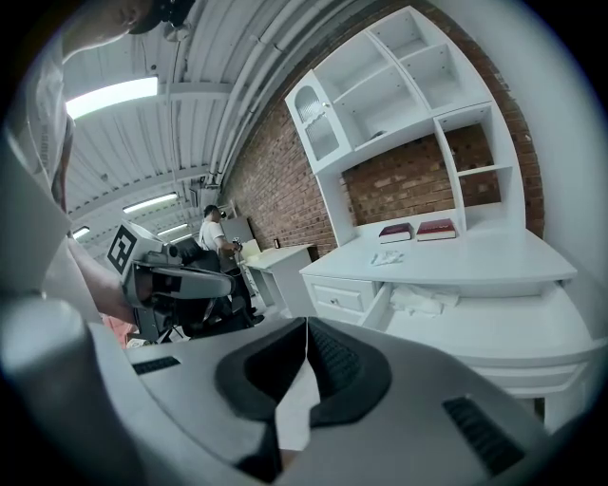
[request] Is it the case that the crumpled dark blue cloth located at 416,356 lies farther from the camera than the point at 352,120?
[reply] I don't see a crumpled dark blue cloth.
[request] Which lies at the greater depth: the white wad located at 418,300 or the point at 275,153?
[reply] The point at 275,153.
